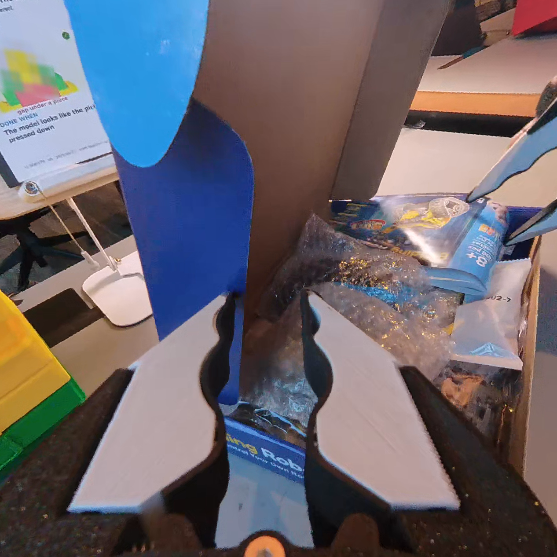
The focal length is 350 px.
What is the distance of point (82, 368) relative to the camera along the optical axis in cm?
37.9

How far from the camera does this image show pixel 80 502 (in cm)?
5.7

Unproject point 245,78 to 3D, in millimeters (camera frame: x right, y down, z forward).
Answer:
(-16, -89, 182)

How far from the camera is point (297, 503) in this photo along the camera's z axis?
8.90 inches

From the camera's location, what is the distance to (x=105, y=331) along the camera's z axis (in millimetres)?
424

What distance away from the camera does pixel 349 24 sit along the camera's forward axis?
0.797 ft

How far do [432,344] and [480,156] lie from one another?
0.497m

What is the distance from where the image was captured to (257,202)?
0.241m

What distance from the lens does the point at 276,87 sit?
206mm

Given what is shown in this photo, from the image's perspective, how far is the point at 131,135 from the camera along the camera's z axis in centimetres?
10.1

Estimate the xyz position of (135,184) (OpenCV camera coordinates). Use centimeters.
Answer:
(-5.4, -3.3, 13.9)

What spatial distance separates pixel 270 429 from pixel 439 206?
9.89 inches

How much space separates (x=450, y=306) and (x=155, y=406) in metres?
0.243

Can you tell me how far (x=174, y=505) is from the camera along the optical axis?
5.8 cm

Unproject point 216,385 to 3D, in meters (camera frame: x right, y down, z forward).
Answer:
(-0.018, 0.032, 0.098)
